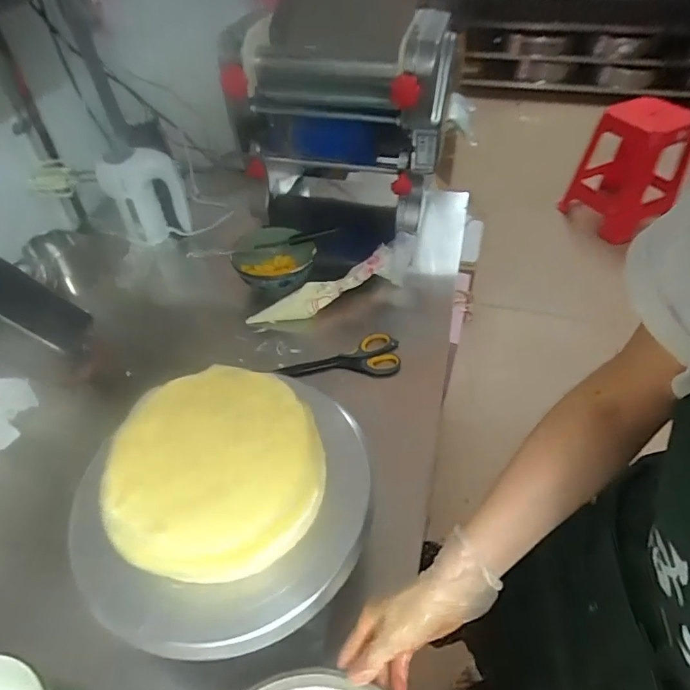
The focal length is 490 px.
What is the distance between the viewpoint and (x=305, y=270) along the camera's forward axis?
2.735 feet

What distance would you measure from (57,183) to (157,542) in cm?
79.7

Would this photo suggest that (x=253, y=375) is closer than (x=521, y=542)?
No

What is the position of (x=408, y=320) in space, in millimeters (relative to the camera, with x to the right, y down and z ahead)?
(149, -57, 1161)

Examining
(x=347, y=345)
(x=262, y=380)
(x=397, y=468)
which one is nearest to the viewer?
(x=262, y=380)

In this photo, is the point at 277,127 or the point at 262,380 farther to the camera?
the point at 277,127

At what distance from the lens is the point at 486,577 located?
413mm

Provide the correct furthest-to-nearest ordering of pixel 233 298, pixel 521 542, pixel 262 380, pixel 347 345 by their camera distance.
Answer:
1. pixel 233 298
2. pixel 347 345
3. pixel 262 380
4. pixel 521 542

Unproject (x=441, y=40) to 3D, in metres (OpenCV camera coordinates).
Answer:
(0.143, -0.451, 0.733)

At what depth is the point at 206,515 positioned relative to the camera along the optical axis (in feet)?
1.323

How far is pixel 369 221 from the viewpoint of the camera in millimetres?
1104

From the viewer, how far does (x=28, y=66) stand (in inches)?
34.40

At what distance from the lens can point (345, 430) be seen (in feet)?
1.758

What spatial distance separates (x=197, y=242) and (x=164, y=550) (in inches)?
31.88

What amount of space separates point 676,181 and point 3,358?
7.751 ft

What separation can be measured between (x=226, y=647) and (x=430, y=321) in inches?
34.91

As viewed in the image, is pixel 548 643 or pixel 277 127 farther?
pixel 277 127

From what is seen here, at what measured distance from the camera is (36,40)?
0.864 m

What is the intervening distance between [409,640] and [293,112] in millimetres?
751

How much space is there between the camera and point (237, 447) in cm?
43.9

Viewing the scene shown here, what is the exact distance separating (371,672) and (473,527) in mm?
151

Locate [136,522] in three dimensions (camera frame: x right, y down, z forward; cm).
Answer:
(-16.8, 14.3, 39.9)

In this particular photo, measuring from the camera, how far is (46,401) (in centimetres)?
78.2
